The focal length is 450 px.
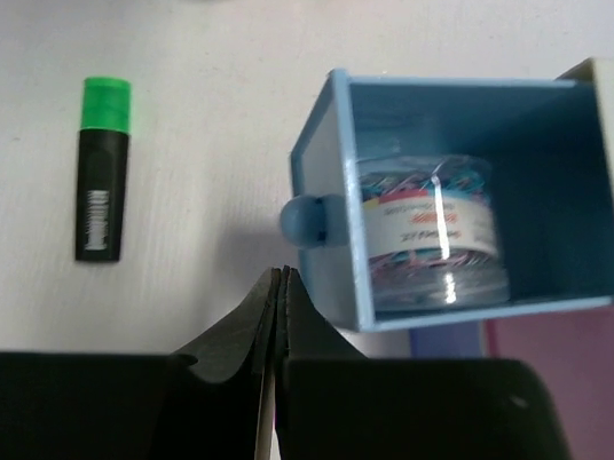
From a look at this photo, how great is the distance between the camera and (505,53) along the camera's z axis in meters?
0.339

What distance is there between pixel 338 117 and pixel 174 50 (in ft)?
0.662

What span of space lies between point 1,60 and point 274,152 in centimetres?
16.8

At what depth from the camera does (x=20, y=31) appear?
0.262 metres

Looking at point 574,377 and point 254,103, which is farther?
point 254,103

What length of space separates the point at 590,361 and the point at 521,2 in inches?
12.27

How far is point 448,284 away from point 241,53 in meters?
0.218

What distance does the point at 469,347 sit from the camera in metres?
0.216

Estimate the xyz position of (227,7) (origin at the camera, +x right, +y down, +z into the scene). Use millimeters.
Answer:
(-53, -148, 295)

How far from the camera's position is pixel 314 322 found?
98mm

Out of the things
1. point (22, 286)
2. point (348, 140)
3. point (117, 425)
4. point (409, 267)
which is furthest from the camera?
point (22, 286)

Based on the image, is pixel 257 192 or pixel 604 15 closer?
pixel 257 192

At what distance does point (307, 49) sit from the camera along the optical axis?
0.992 ft

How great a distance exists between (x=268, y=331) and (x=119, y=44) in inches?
9.88

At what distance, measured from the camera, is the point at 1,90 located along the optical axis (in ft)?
0.833

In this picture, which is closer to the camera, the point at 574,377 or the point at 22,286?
the point at 574,377

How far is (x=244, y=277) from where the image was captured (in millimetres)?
265

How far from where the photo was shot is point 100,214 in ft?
0.792

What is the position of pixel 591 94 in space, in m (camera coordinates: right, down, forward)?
(0.095, -0.045, 0.150)

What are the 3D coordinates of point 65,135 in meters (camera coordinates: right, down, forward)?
(-0.140, -0.055, 0.257)

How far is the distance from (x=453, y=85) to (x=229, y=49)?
193 mm

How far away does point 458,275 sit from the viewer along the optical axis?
0.142 meters

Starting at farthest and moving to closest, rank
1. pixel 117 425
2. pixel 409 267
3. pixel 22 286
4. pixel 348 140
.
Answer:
pixel 22 286, pixel 409 267, pixel 348 140, pixel 117 425
